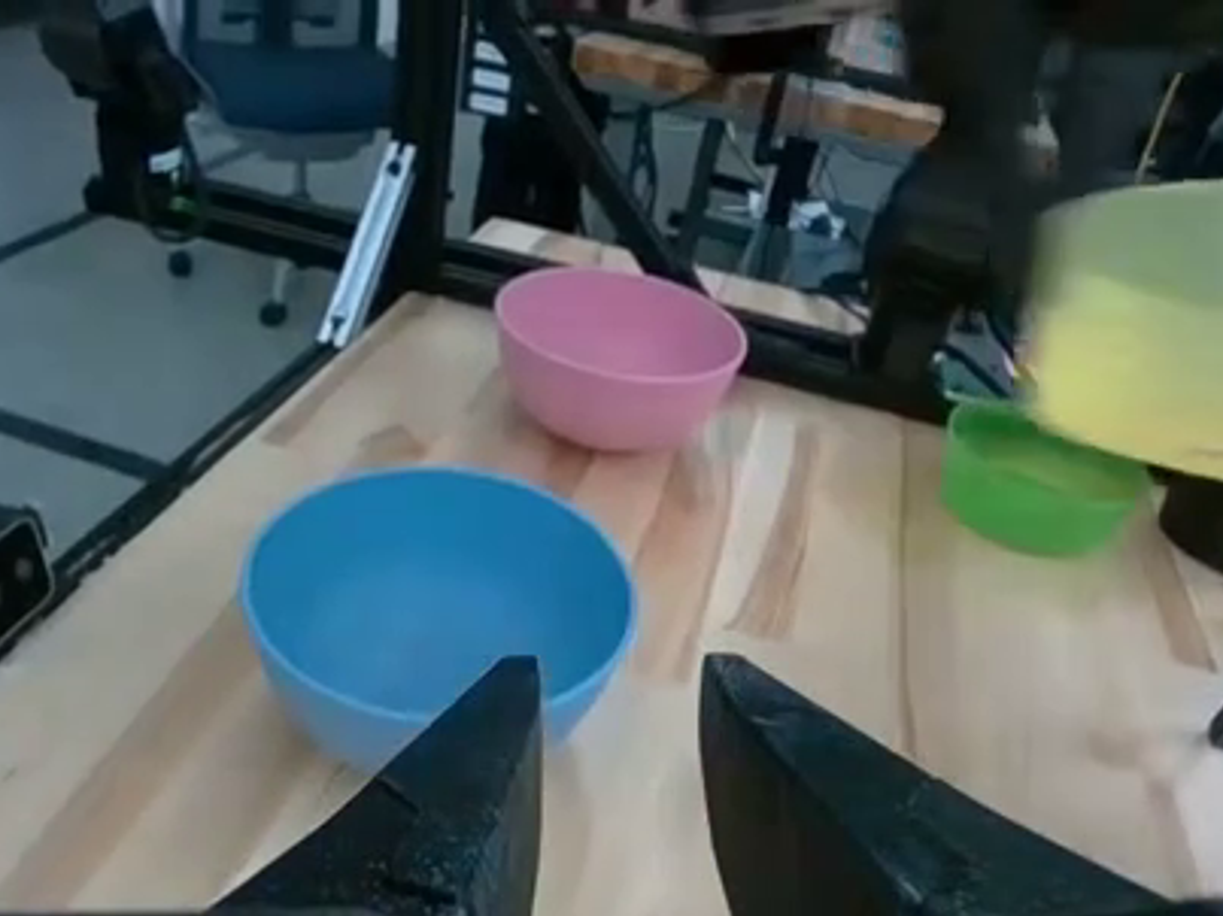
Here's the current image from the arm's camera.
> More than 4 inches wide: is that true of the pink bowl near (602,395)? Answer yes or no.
yes
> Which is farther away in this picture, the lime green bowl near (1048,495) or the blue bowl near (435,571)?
lime green bowl
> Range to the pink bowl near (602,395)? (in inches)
21.6
